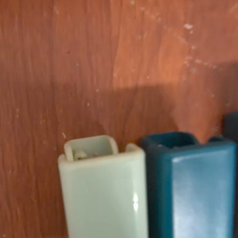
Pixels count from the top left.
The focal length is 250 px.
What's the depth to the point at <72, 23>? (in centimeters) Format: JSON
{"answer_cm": 10.4}
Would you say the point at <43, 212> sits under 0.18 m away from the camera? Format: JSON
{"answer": true}
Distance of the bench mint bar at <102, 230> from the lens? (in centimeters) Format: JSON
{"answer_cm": 7.7}
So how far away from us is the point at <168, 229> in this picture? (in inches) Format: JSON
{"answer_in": 3.4}
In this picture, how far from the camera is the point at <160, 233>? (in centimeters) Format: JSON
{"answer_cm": 8.7}
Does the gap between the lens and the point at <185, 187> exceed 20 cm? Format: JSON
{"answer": false}
